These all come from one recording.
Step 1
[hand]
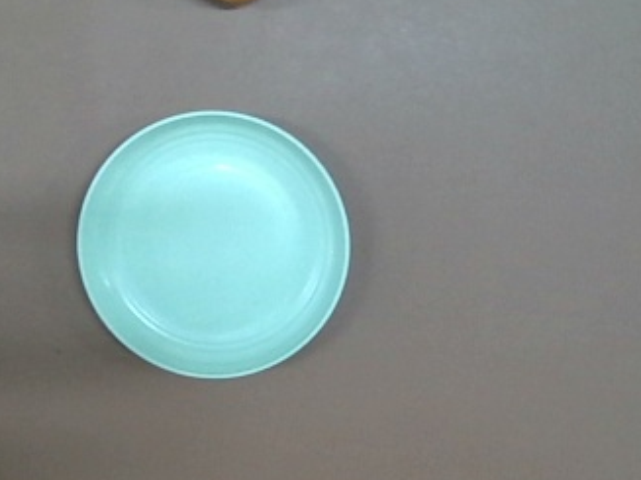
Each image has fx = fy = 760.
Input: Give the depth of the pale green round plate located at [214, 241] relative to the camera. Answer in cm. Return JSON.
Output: {"estimate_cm": 56.7}
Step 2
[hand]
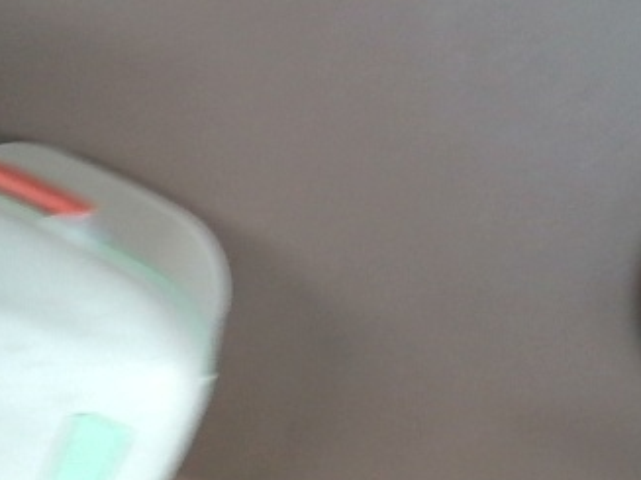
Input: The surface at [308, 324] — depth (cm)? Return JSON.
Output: {"estimate_cm": 51.0}
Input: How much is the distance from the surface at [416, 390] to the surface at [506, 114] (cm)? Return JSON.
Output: {"estimate_cm": 19.3}
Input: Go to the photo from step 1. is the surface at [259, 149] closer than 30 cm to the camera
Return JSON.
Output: {"estimate": false}
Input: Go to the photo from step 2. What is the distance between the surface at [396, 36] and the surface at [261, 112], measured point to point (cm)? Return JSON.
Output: {"estimate_cm": 9.1}
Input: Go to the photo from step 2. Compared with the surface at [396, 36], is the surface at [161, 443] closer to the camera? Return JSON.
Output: {"estimate": true}
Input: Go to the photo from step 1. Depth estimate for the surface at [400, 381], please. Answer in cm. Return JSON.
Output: {"estimate_cm": 60.8}
